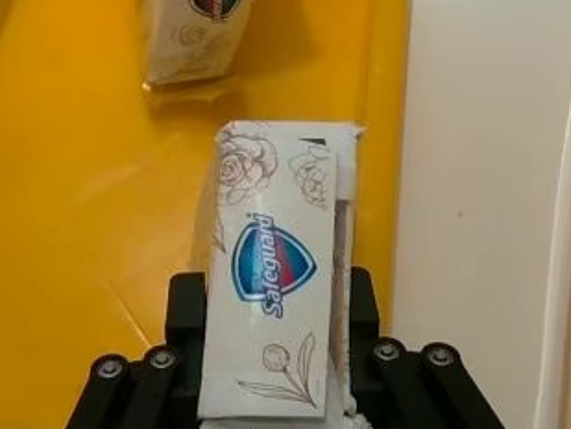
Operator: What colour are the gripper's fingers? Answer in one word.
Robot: Black
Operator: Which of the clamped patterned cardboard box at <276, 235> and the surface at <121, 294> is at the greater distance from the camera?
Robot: surface at <121, 294>
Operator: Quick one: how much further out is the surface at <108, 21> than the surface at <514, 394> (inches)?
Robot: 2.7
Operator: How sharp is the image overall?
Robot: It is a little soft, but the main logo is still readable.
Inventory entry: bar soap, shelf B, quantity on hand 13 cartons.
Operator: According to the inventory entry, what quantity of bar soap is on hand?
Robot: 13 cartons
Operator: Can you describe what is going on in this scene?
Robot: A black two-fingered gripper is holding a white Safeguard package decorated with line-drawn flowers. Beneath it is a glossy yellow surface, with another similar package partly visible near the top. A plain white surface runs down the right side.
